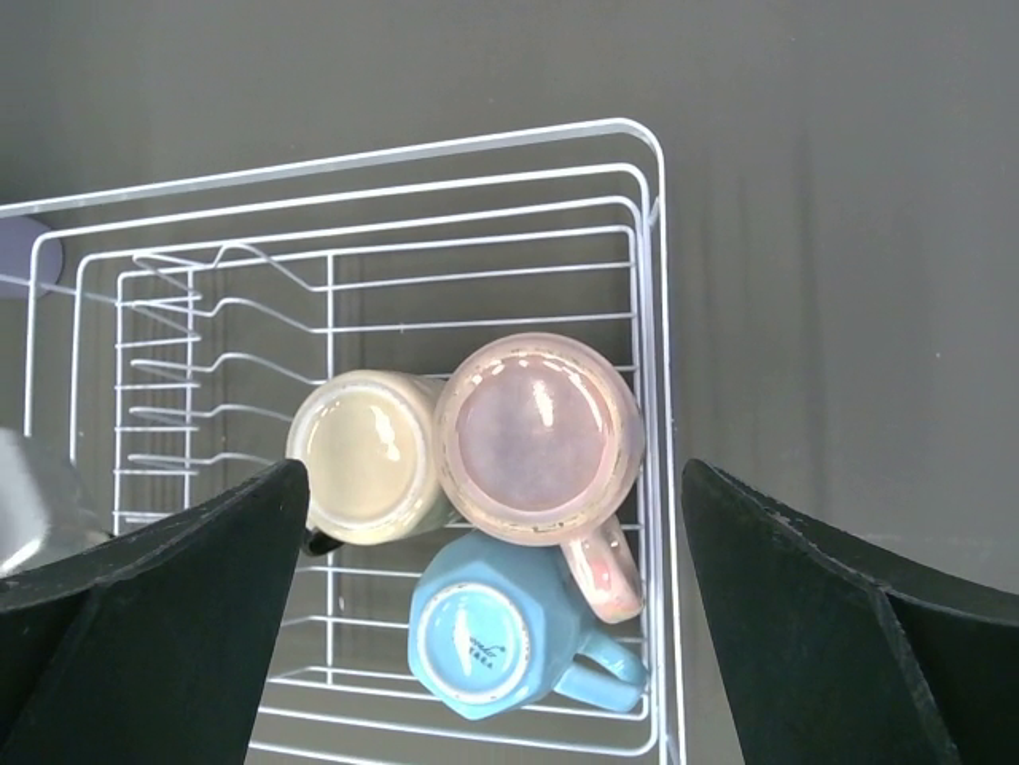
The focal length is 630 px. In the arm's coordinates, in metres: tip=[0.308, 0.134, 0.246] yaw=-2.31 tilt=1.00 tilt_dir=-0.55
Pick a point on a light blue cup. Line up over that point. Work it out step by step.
Light blue cup: pixel (500, 614)
Spot straight below the gripper: (562, 466)
Gap right in the picture: about -0.025 m
Gap up in the picture: about -0.058 m
Picture right, in the arm's axes = (cos(yaw), sin(yaw)) = (cos(-2.31), sin(-2.31)) = (-0.674, -0.739)
Picture up, in the arm's axes = (-sin(yaw), cos(yaw)) = (0.739, -0.674)
Move = gap right * picture right + gap up * picture up = -0.025 * (-0.674, -0.739) + (-0.058) * (0.739, -0.674) = (-0.026, 0.058) m
New position = tip + move = (0.308, 0.134) + (-0.026, 0.058) = (0.282, 0.192) m
Distance to move = sqrt((-0.026)^2 + 0.058^2) = 0.064 m
Lined up already (within 0.02 m)? 0.064 >= 0.02, so no
